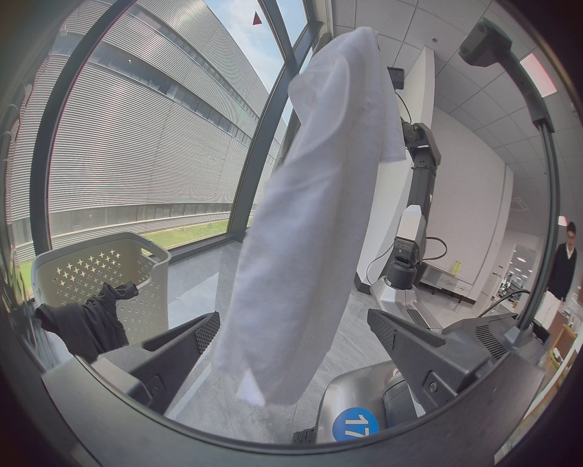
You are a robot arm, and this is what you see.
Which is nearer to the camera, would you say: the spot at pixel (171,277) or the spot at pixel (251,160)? the spot at pixel (171,277)
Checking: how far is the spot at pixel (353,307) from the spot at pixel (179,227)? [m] 1.346 m
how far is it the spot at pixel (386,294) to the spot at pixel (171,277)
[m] 1.004 m
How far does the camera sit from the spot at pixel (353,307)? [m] 1.068 m
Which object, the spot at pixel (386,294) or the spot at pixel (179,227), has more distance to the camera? the spot at pixel (179,227)
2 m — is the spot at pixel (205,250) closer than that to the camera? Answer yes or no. yes
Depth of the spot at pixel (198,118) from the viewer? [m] 0.720 m
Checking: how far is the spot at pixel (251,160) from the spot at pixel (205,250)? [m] 0.926 m
